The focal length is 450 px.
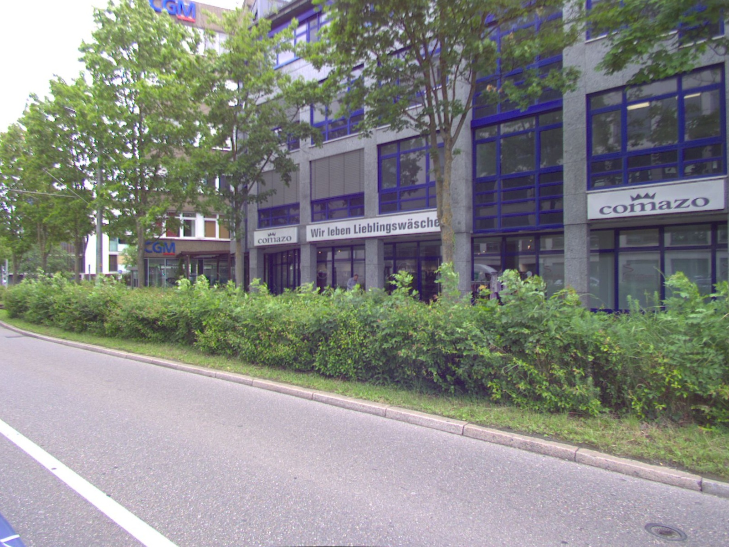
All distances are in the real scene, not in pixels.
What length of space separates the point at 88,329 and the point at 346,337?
8.48 meters

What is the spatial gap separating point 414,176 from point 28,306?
1610cm

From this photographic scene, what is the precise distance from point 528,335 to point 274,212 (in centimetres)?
1832

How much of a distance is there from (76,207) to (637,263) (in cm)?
2647

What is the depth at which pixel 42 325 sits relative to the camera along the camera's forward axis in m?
14.3

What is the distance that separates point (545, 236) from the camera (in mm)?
17466

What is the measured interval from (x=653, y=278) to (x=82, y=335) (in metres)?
17.1

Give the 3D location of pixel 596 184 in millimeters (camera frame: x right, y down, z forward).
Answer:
(6634, -2487, 13568)

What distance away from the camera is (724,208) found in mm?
11888

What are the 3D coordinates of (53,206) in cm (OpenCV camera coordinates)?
(-2171, -453, 3034)

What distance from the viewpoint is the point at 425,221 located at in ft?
54.6

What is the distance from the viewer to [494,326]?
550 centimetres

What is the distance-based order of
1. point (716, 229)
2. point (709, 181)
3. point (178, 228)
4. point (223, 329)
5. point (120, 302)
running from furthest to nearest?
point (178, 228) > point (716, 229) > point (709, 181) > point (120, 302) > point (223, 329)

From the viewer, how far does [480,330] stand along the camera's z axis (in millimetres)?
5208

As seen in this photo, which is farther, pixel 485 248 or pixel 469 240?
pixel 485 248

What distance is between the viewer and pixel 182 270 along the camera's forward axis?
27274 millimetres

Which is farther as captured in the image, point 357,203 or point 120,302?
point 357,203

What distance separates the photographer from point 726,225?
14297mm

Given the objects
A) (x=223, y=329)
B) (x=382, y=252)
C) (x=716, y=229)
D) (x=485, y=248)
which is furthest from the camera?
(x=485, y=248)

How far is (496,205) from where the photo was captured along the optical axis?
15967 millimetres

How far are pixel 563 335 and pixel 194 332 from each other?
6.82m

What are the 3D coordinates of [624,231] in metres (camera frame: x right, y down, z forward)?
(8.71, -1.38, 15.91)

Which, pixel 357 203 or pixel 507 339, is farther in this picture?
pixel 357 203
